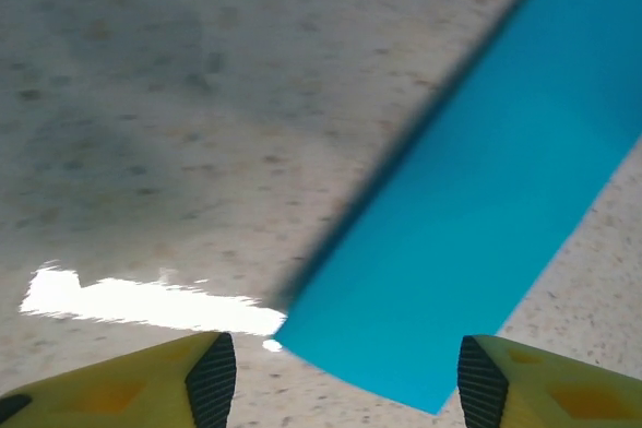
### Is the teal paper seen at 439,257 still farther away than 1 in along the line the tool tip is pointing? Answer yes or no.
yes

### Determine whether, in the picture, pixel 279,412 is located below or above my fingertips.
below

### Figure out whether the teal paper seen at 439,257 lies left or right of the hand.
right

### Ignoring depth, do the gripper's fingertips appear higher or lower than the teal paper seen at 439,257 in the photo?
lower

